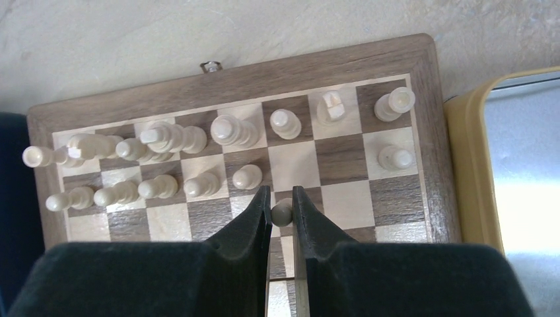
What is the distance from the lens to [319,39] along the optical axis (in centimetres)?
20.8

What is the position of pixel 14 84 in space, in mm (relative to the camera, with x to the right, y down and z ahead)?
(-226, -65, 237)

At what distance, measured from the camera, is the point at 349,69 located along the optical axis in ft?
0.596

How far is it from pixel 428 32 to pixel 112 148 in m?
0.229

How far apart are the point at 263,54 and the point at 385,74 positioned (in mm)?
89

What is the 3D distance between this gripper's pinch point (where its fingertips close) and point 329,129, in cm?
5.9

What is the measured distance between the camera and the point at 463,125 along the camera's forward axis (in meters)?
0.160

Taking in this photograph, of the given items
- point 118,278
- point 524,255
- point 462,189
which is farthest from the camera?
point 524,255

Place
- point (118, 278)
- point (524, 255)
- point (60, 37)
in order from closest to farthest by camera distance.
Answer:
point (118, 278) < point (524, 255) < point (60, 37)

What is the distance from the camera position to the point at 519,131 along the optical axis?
0.624ft

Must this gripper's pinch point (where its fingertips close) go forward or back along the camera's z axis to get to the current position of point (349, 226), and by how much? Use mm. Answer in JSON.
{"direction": "forward", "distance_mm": 35}

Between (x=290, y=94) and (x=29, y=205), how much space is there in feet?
0.681

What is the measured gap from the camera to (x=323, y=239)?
8.0cm

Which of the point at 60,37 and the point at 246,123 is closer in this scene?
the point at 246,123

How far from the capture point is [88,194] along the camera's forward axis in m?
0.200

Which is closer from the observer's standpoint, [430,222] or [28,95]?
[430,222]

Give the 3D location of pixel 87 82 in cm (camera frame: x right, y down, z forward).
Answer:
(-16.0, -6.5, 22.9)

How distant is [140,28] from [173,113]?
0.280 feet

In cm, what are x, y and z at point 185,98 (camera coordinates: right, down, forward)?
(-6.8, -4.4, 19.5)

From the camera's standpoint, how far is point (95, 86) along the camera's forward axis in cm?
22.9

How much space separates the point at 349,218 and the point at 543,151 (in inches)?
5.45

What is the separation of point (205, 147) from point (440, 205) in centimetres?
15.6

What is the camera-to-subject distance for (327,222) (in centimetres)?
9.6

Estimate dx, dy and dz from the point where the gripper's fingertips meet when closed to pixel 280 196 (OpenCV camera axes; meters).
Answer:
(-0.002, 0.007, 0.040)

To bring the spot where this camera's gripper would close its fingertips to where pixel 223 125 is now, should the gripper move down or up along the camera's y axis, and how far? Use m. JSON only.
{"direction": "up", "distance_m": 0.034}

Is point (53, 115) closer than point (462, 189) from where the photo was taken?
No

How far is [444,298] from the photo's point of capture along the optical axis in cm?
3.0
